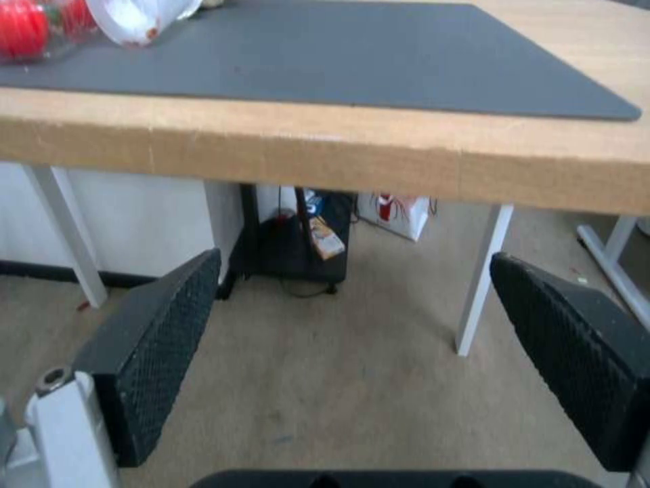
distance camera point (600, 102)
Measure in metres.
0.179 m
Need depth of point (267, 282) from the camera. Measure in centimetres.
122.0 cm
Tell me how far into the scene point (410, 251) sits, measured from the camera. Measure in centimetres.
136.0 cm
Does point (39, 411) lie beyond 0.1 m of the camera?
no
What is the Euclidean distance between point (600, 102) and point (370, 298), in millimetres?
1016 mm
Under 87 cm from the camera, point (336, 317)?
no
